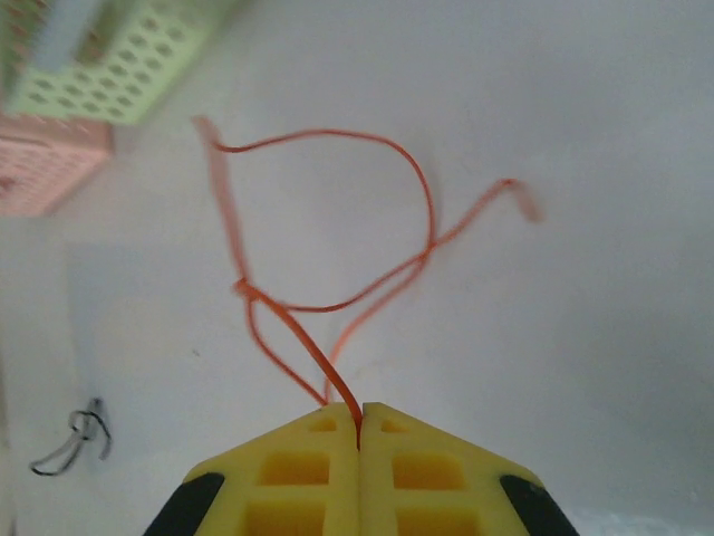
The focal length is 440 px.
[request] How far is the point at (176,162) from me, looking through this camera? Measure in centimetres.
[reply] 29.8 centimetres.
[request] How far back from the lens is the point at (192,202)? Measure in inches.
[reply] 11.2 inches.
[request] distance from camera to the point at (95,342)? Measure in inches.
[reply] 15.6 inches.
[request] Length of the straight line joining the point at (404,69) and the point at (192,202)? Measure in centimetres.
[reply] 16.9 centimetres.
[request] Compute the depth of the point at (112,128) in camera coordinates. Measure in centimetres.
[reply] 36.1 centimetres.
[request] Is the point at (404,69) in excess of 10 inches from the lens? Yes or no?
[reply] No.
